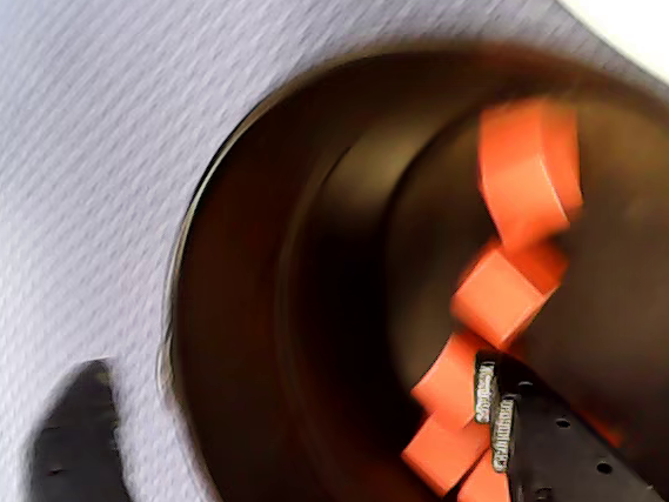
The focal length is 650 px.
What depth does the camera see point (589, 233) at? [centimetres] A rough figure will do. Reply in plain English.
The camera sees point (589, 233) at a depth of 17 centimeters.
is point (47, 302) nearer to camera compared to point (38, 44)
no
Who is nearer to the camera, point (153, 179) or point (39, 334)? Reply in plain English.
Between point (153, 179) and point (39, 334), the one that comes first in depth is point (153, 179).
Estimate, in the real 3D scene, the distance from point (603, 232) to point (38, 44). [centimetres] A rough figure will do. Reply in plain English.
A straight line from point (603, 232) to point (38, 44) would be 24 centimeters long.
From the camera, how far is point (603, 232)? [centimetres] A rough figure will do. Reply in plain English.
Measured from the camera, point (603, 232) is 17 centimeters away.
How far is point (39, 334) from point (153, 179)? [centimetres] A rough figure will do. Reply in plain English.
In the real scene, point (39, 334) and point (153, 179) are separated by 12 centimeters, point to point.
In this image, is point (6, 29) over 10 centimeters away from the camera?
yes
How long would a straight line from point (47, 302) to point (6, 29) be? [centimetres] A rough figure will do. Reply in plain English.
The direct distance between point (47, 302) and point (6, 29) works out to 14 centimeters.
